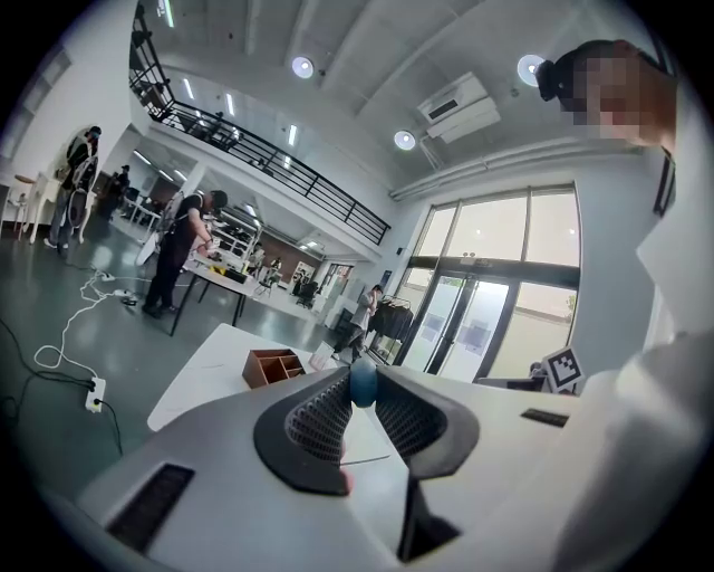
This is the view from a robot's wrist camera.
[request] How far is the spot at <306, 343> from where the picture was taken in cm? Just the number.
[reply] 295
[request] What's the additional depth of the spot at <310, 350> compared with the spot at <378, 440> in cm? Just the number.
[reply] 228
[request] Between the spot at <312, 278> and the spot at <388, 211>, which is nearer the lens?
[reply] spot at <388, 211>
[request] What's nearer the camera in this picture, the spot at <503, 239> or the spot at <368, 287>?
[reply] spot at <503, 239>
[request] Length of the straight line joining the spot at <388, 211> and the spot at <368, 287> in cm? Just the number.
[reply] 255
